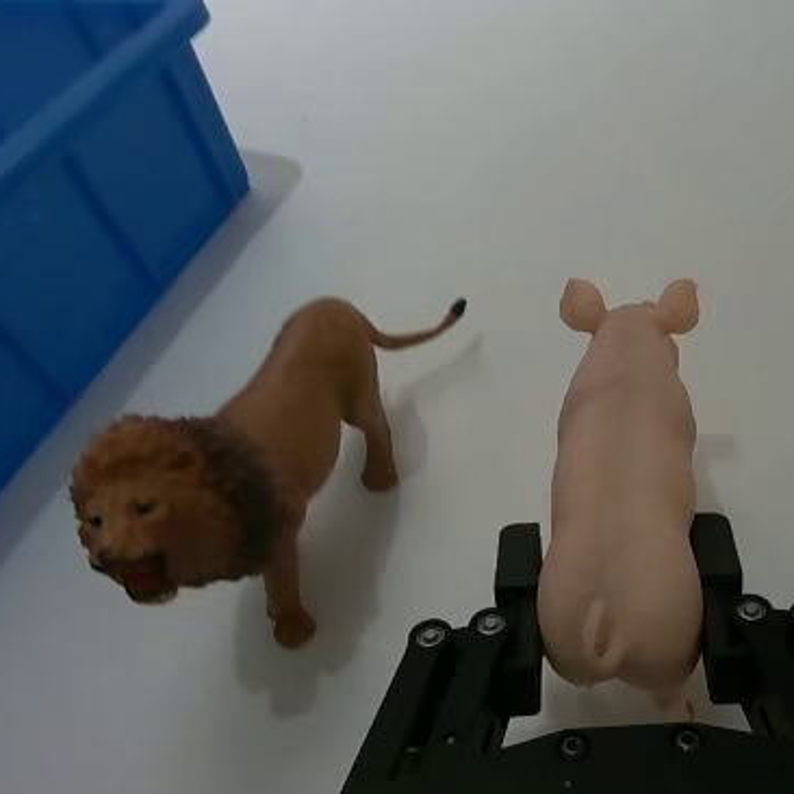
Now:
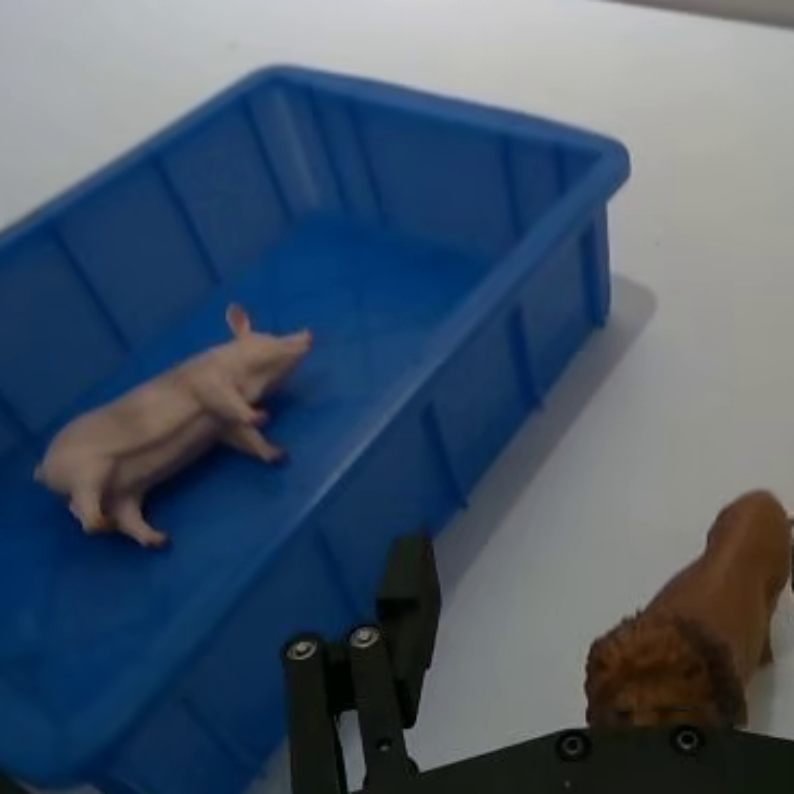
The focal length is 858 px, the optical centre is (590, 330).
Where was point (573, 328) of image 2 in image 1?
[188, 199]
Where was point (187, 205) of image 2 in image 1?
out of view
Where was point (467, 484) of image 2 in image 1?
[74, 379]
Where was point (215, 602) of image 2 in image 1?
out of view
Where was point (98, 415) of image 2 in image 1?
out of view
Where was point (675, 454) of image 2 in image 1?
hidden
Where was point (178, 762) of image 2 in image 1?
out of view
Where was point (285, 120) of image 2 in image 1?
out of view
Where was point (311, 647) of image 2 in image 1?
on the gripper
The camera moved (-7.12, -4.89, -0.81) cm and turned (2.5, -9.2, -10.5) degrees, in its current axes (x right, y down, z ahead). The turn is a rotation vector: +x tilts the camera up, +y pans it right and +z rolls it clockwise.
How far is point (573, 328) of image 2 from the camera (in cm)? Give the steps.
In image 1: (188, 199)
Lens distortion: small
With the camera's turn undone = (188, 199) rotated by (-2.5, 9.2, 10.5) degrees = (372, 189)
Disparity in x = 372 − 573 = -201 px
Pixels from centre = 372 − 590 = -218 px
Depth = (focal length × move right − pixels from centre × move ahead) ÷ disparity = (858 × (-7.12) − (-218) × (-0.81)) ÷ (-201) = (-6108.96 − 176.58) ÷ (-201) = -6285.54 ÷ (-201) = 31.3 cm
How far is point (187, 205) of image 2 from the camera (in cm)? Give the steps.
In image 1: out of view, so can't triangulate
Estimated depth ≈ 33.7 cm
